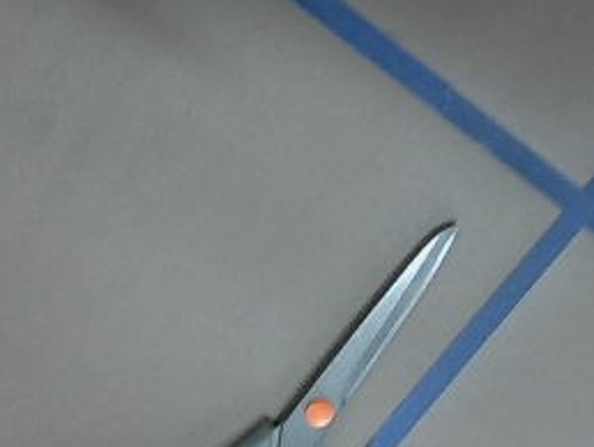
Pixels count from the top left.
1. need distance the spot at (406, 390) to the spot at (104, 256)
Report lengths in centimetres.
11.6 centimetres
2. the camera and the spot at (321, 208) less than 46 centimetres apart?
yes
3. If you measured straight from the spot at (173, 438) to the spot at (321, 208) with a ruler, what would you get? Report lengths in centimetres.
9.7 centimetres
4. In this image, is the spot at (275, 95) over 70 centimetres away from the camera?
no
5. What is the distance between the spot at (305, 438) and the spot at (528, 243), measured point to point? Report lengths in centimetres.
10.5 centimetres
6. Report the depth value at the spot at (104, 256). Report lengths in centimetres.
36.1 centimetres
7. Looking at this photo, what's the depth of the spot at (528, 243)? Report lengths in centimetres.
37.2 centimetres
